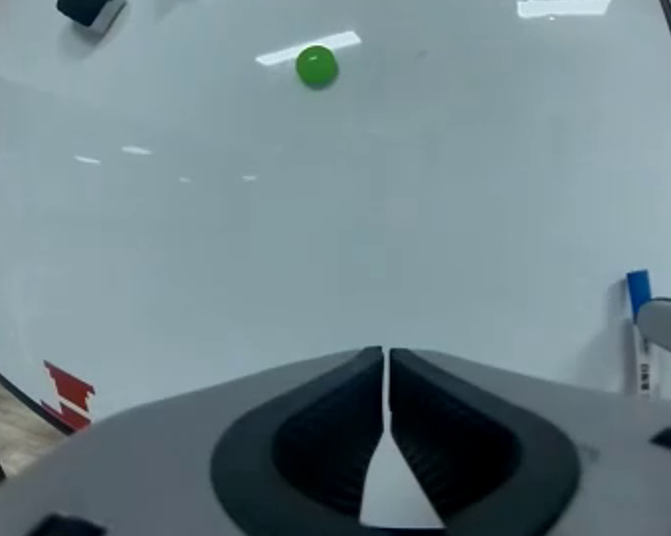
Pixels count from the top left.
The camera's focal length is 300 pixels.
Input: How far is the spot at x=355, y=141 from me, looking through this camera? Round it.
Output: 20 centimeters
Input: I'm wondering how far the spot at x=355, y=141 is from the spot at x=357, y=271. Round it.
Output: 9 centimeters
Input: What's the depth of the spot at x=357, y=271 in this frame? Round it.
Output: 21 centimeters
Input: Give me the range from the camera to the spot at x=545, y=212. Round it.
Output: 18 centimeters
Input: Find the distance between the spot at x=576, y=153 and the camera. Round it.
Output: 16 centimeters
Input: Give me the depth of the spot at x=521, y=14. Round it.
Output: 15 centimeters
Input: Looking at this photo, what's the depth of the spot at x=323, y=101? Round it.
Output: 20 centimeters
